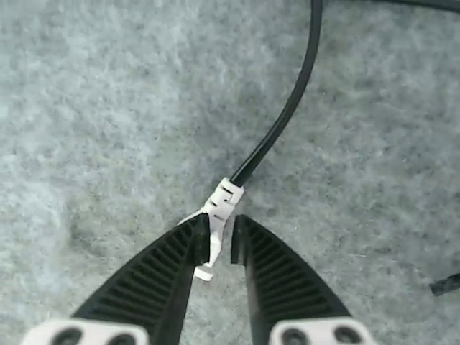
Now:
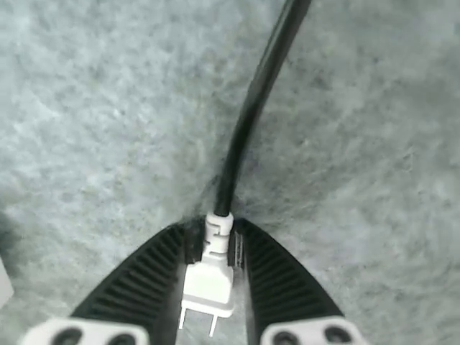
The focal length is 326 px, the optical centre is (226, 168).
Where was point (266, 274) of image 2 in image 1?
on the gripper
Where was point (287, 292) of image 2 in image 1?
on the gripper
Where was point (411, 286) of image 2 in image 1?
hidden
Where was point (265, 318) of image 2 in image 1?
on the gripper
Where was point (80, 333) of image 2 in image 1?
on the gripper
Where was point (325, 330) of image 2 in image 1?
on the gripper
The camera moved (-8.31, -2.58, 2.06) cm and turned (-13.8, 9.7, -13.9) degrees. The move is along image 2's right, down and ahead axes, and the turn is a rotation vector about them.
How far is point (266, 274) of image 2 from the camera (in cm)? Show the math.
Match in image 1: it moves with the camera, so can't triangulate
Depth by eye ≈ 9.7 cm
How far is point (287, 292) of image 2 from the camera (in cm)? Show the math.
Match in image 1: it moves with the camera, so can't triangulate
Depth by eye ≈ 8.9 cm
